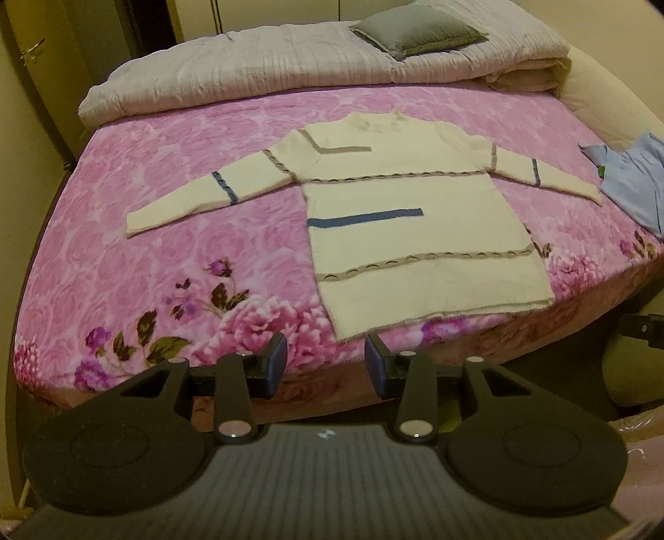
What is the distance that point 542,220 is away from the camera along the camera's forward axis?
0.580 meters

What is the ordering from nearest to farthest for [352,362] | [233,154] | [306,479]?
[306,479] → [352,362] → [233,154]

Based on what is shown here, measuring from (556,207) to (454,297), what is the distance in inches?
17.03

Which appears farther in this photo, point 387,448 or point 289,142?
point 289,142

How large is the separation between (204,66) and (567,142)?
49.15 inches

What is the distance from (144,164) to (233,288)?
49.3 centimetres

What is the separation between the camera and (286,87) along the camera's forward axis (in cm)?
82.7

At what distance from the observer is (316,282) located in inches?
19.98

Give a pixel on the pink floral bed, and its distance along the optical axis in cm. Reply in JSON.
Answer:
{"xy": [174, 249], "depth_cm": 54.5}

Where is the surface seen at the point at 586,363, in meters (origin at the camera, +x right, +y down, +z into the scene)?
(1.001, 0.344, 0.851)

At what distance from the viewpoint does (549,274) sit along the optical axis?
50.6cm

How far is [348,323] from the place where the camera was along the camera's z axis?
0.462m

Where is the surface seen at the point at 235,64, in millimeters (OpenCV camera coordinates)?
(-287, -659, 783)

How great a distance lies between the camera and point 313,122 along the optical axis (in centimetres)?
75.8

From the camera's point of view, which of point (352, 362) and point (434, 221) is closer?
point (352, 362)

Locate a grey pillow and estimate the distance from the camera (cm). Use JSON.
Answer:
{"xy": [418, 31], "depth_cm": 79.5}

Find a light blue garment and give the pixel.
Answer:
(634,182)

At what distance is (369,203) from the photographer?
1.921 feet

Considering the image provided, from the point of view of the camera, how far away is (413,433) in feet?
0.197

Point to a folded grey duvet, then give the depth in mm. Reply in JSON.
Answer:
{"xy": [290, 70], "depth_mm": 788}

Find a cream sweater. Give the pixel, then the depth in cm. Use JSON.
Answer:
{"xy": [415, 232], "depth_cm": 54.6}

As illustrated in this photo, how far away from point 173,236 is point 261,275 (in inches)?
8.49
